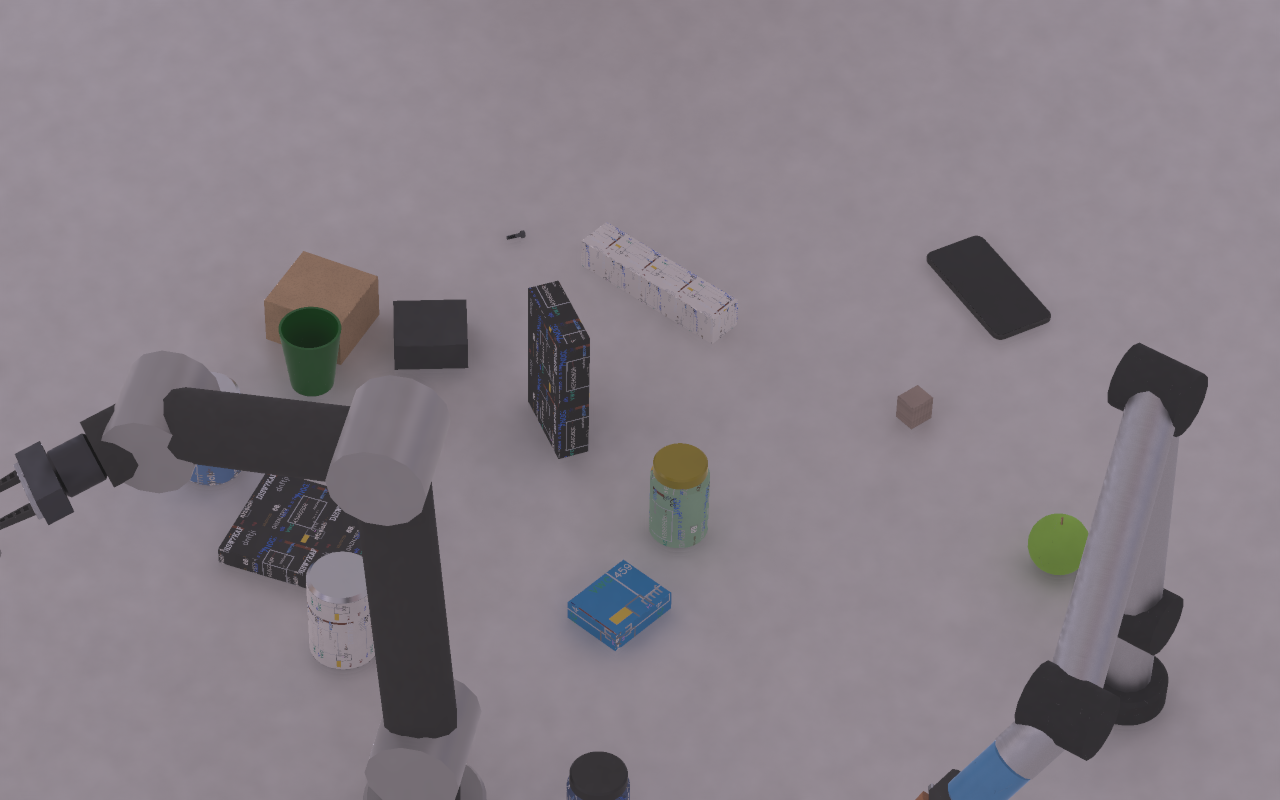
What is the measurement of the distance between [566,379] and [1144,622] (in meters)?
0.701

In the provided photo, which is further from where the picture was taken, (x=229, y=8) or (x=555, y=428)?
(x=229, y=8)

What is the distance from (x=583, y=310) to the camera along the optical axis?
4.851 m

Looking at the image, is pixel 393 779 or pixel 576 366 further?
pixel 576 366

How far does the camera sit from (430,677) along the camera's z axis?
4.117 metres

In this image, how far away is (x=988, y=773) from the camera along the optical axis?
3.930 m

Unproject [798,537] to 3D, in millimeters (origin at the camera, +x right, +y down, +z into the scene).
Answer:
(172, 149, 4601)

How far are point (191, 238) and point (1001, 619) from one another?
1.076 m

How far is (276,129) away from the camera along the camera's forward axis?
16.619 feet

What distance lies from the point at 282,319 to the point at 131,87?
0.540m

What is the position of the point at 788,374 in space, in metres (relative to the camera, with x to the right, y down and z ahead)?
(0.167, -0.029, 4.782)

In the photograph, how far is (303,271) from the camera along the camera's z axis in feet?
15.745

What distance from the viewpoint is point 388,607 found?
4045 millimetres

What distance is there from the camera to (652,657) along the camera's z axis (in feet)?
14.674

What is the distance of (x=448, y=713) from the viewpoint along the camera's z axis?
4170mm

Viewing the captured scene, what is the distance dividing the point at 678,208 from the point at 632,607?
66.3 centimetres

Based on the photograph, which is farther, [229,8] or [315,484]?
[229,8]

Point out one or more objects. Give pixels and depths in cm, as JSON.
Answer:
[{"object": "block", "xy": [914, 407], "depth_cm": 470.1}, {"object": "box", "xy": [326, 293], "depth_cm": 477.4}]
